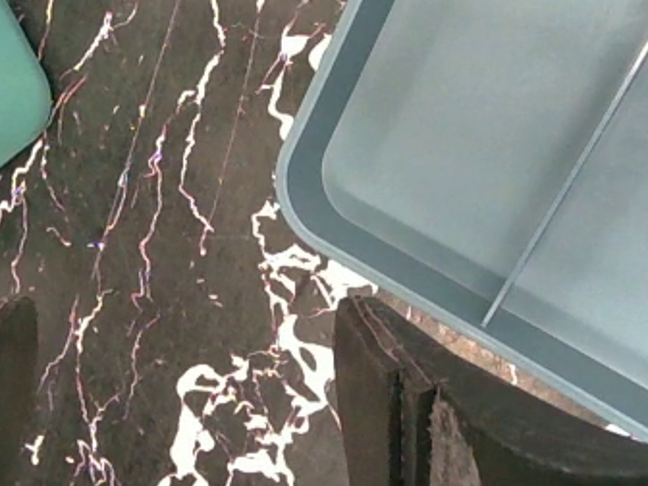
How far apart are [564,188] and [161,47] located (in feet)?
0.489

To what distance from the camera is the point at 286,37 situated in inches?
10.22

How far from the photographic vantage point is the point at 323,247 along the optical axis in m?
0.237

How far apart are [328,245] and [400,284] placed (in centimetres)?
2.4

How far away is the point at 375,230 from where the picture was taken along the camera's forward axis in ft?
0.846

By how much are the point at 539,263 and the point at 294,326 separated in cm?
8.8

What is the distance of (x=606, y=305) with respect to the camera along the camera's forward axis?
238 millimetres

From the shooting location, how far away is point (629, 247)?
23.3cm

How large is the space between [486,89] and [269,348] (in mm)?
119

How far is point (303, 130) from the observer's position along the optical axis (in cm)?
23.6

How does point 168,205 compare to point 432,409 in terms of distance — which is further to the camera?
point 168,205

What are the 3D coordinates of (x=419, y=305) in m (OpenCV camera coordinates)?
(0.028, 0.018, 0.231)

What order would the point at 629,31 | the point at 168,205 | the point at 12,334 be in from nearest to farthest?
the point at 12,334, the point at 629,31, the point at 168,205

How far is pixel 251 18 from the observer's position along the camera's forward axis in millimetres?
263

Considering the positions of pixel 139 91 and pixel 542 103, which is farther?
pixel 139 91

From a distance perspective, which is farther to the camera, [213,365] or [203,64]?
[213,365]

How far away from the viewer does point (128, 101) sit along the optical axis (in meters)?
0.286

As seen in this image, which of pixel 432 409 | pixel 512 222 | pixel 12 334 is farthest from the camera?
pixel 512 222

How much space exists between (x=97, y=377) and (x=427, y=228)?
0.512ft

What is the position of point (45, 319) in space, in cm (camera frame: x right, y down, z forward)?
(-12.1, 3.3, 32.0)

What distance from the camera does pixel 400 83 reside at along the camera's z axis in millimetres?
247

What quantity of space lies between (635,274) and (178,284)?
15.8 centimetres

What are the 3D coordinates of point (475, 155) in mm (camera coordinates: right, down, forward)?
(46, -27, 243)
